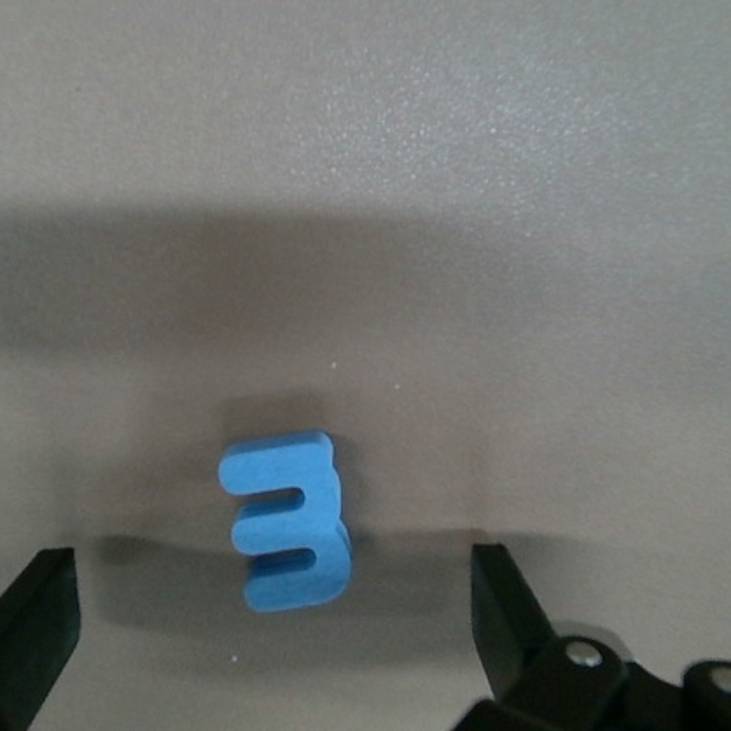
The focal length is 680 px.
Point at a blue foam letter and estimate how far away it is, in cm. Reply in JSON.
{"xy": [292, 537], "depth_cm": 14.1}
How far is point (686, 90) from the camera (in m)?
0.132
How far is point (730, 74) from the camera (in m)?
0.132
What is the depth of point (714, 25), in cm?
13.0
